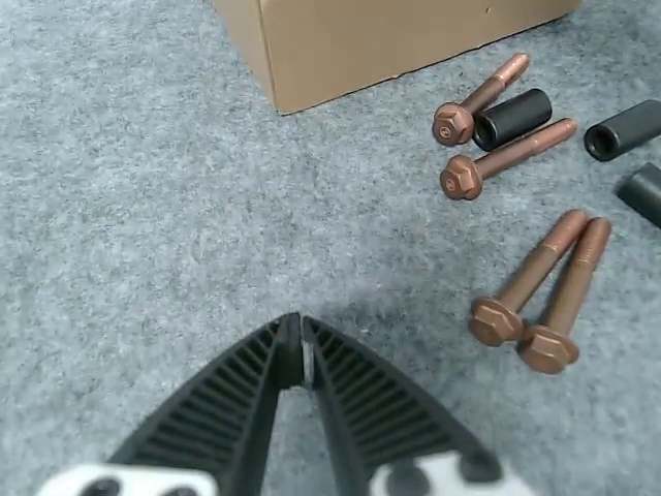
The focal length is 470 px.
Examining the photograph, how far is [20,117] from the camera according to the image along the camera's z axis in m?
0.241

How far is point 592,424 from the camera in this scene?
16.7 centimetres

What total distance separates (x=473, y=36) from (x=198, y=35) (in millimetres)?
153

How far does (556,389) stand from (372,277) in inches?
3.15

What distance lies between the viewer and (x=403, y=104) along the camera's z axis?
0.241 metres

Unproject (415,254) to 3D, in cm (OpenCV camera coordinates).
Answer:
(3.7, 0.3, 20.0)

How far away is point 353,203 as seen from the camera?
0.697 feet

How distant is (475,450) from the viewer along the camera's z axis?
0.264 feet

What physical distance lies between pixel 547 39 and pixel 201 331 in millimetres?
242

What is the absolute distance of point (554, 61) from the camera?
0.254 meters

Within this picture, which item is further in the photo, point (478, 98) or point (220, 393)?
point (478, 98)

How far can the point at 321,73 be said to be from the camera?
22.3 centimetres

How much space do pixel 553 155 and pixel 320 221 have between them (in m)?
0.116

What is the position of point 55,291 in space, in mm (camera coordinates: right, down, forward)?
(-113, 18, 194)

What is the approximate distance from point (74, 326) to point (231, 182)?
0.090m

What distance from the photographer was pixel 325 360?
0.113m

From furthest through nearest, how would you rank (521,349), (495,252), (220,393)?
1. (495,252)
2. (521,349)
3. (220,393)

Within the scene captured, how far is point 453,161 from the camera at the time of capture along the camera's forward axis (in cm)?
20.3

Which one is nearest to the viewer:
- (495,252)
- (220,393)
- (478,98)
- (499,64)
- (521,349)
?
(220,393)

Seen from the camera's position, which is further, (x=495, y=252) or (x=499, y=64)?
(x=499, y=64)

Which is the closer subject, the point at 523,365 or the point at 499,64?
the point at 523,365

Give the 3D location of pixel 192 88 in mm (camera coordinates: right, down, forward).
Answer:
(-72, -85, 250)

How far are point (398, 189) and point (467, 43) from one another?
9.9 cm
